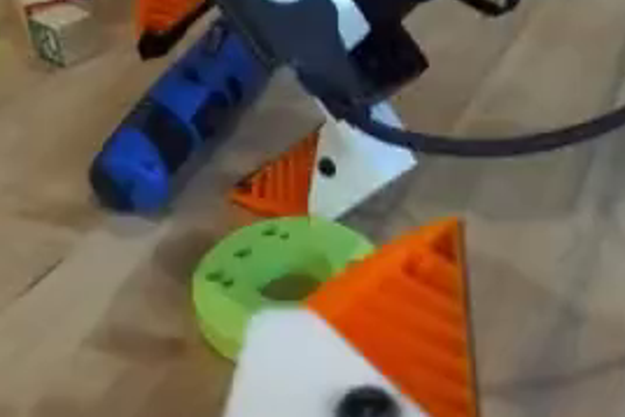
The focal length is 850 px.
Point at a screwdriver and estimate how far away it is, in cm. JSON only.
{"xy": [171, 129], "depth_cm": 45.7}
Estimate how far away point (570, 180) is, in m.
0.49
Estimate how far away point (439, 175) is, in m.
0.49
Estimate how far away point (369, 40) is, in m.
0.40
